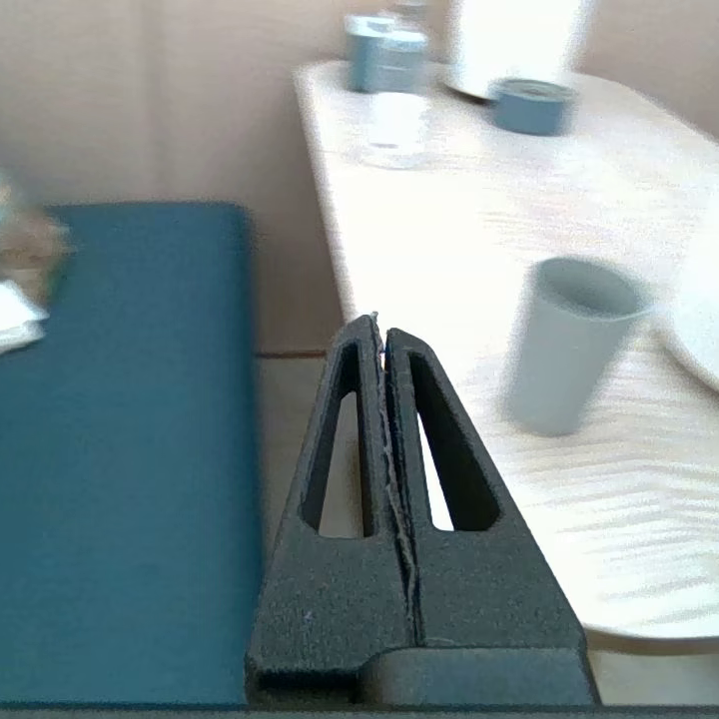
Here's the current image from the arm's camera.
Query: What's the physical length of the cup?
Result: approx. 12.7 centimeters
